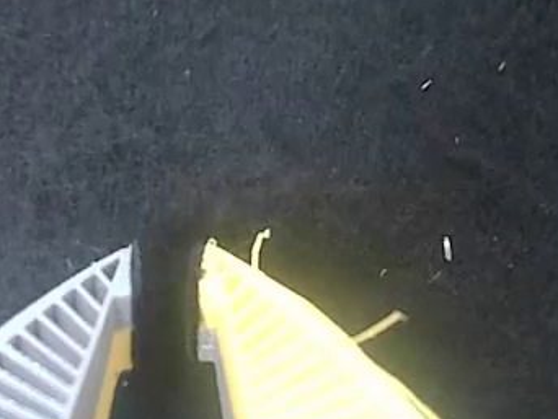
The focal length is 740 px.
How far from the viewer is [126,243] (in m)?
0.134

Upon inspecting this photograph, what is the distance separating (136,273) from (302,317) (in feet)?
0.126

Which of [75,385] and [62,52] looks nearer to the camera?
[75,385]

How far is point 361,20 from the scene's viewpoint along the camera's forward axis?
0.141 m

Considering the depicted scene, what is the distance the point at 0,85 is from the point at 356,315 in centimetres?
7.8

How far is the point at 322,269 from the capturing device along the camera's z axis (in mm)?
139

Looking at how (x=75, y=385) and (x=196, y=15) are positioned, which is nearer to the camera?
(x=75, y=385)

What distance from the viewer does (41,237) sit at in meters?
0.132

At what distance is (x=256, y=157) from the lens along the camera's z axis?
138 mm

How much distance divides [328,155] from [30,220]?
5.6 cm

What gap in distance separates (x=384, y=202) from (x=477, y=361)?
0.110ft

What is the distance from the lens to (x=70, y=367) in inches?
3.96

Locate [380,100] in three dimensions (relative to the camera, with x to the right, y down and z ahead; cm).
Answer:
(1.9, -2.1, 14.2)

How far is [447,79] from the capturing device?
0.144 m

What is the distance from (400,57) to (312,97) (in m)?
0.019

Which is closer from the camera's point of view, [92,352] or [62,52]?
[92,352]

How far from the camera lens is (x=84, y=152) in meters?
0.133

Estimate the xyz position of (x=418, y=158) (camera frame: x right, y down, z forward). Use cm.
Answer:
(2.6, -1.0, 14.2)

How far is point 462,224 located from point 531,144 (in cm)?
2.0

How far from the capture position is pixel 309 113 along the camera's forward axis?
0.139m

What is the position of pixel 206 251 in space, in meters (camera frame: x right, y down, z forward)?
(-0.013, 0.008, 0.131)
